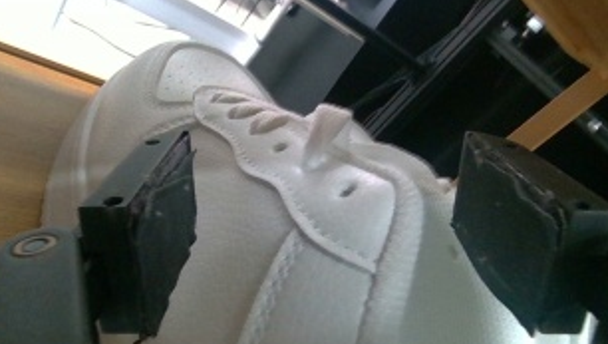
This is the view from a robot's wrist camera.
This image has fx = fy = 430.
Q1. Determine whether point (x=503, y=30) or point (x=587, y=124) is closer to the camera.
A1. Point (x=587, y=124)

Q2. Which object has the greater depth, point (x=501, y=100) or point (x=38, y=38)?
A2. Point (x=501, y=100)

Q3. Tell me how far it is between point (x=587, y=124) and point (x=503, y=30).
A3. 35.7 centimetres

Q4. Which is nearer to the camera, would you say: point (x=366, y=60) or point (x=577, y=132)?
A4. Point (x=577, y=132)

